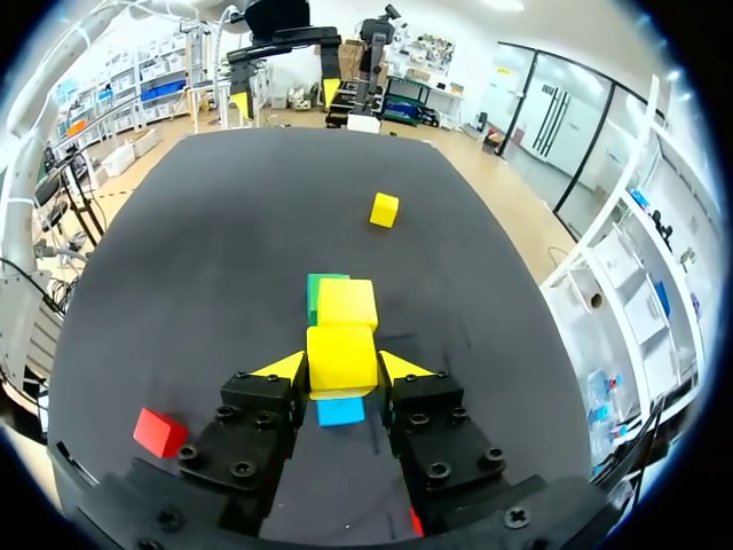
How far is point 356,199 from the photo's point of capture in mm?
346

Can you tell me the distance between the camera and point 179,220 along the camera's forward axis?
0.873 ft

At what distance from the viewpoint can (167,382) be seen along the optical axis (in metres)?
0.146

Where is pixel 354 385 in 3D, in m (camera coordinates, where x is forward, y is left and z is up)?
(0.092, -0.001, -0.049)

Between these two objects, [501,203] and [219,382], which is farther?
[501,203]

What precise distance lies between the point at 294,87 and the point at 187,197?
3.926 m

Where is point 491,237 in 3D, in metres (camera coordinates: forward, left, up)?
(0.349, -0.232, 0.048)

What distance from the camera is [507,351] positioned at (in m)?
0.218

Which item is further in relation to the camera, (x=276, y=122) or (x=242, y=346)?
(x=276, y=122)

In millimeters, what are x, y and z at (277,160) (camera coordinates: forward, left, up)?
(393, 132, 190)

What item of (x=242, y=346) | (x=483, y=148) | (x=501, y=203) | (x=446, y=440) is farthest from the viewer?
(x=483, y=148)

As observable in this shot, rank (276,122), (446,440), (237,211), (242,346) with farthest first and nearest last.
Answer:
(276,122) > (237,211) > (242,346) > (446,440)

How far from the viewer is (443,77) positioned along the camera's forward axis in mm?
3180

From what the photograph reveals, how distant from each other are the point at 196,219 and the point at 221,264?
97 millimetres

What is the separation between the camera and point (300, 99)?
116.72 inches

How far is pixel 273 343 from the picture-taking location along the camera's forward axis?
19.4 cm

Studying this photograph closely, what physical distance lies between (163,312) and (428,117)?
14.993ft

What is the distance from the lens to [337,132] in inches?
20.82

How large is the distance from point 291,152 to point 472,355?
1.454 feet

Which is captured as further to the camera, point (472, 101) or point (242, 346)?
point (472, 101)

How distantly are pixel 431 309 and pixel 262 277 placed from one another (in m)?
0.176

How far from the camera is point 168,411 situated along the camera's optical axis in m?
0.130

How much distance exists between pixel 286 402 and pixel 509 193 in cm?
314.8
